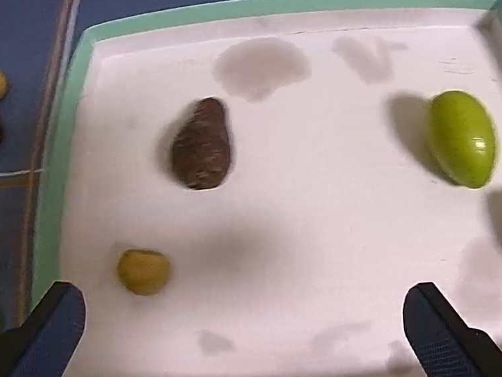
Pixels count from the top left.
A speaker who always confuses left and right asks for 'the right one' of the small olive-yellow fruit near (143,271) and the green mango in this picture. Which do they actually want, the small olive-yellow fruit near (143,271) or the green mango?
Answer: The small olive-yellow fruit
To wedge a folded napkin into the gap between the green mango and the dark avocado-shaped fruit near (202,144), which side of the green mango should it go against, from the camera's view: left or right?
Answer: Left
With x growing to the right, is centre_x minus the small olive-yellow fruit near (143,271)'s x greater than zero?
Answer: Yes
